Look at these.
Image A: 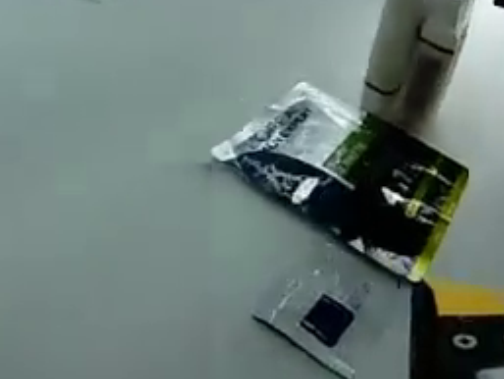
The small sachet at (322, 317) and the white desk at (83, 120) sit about 21.4 centimetres from each other.
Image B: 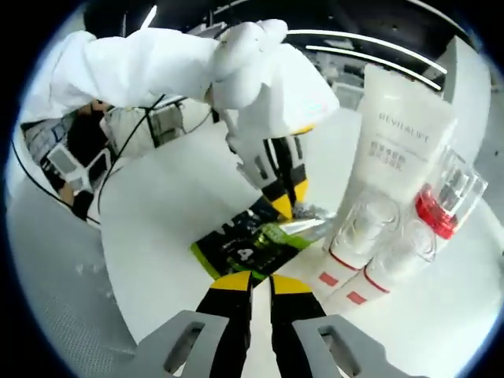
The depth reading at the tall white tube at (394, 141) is 6.7 centimetres.
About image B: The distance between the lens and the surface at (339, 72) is 281.2 centimetres.
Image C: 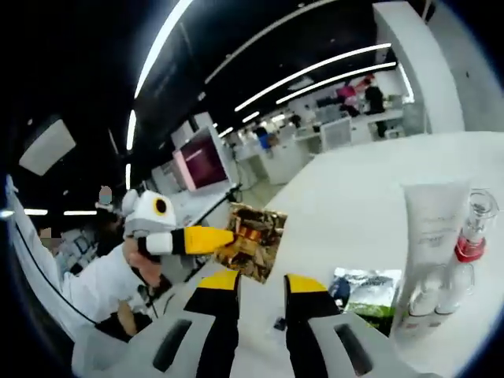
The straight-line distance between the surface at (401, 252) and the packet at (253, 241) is 26.1 centimetres.
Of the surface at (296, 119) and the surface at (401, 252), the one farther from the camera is the surface at (296, 119).
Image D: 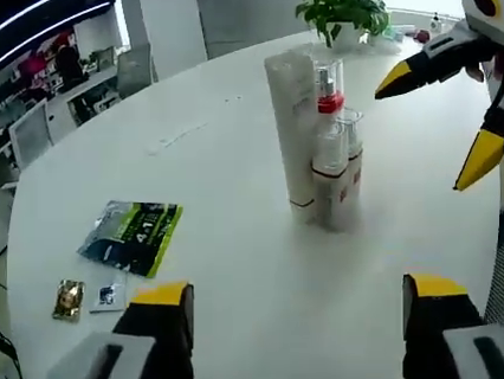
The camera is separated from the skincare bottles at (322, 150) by 20.4 centimetres.
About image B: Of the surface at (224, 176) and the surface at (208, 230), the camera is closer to the surface at (208, 230).
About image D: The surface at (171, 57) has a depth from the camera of 243.3 centimetres.
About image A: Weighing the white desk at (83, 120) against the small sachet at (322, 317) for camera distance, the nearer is the small sachet.
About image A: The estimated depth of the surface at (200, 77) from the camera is 33.7 centimetres.
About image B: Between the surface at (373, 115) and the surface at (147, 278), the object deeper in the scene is the surface at (147, 278).
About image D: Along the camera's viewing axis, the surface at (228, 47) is 311.5 centimetres out.
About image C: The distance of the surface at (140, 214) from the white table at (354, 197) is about 49.2 centimetres.
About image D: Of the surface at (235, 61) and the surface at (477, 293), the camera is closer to the surface at (477, 293).
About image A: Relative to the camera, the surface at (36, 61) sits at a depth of 33.1 centimetres.
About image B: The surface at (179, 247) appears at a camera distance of 18.2 centimetres.
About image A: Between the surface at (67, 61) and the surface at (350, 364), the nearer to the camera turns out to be the surface at (350, 364).
